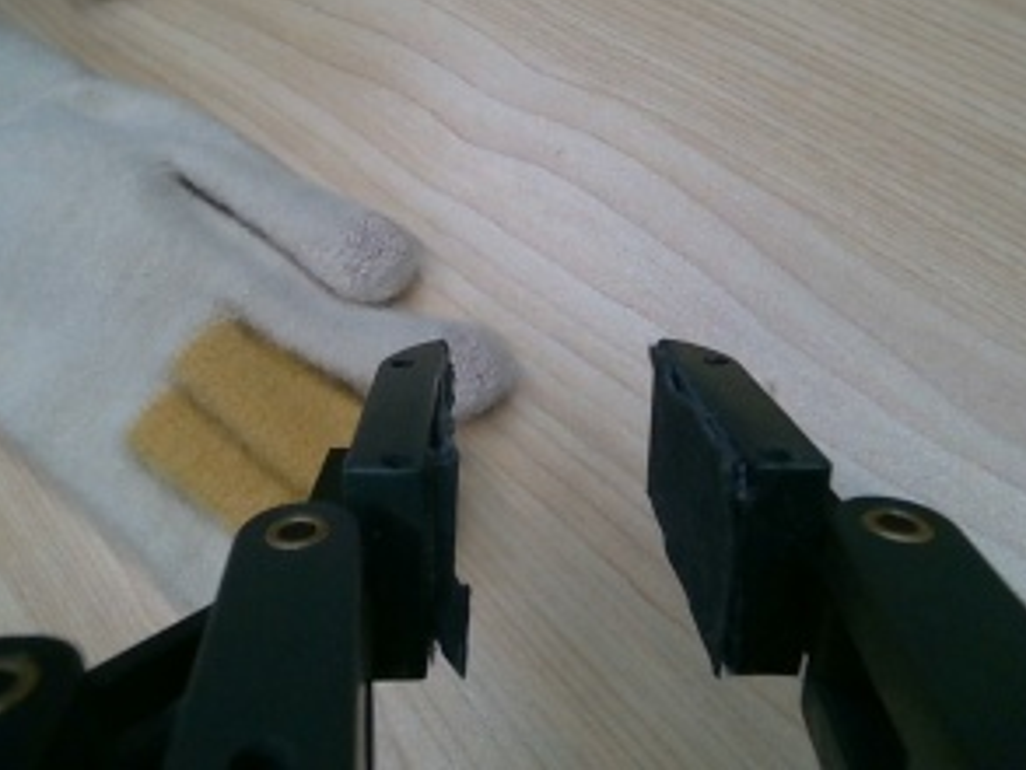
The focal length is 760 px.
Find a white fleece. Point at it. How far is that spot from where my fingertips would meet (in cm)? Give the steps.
Where the fingertips would meet: at (549, 394), depth ≈ 11.2 cm
White fleece: at (12, 176), depth ≈ 19.8 cm
Ahead = object depth - fingertip depth = 19.8 - 11.2 = 8.6 cm
Right of the fingertips ≈ -13.4 cm
Down from the fingertips ≈ -5.2 cm
Straight-line distance = √(ahead² + right² + down²) = √(8.6² + (-13.4)² + (-5.2)²) = 16.7 cm
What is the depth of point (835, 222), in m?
0.17
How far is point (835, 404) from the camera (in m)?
0.15
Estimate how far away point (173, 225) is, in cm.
18.4
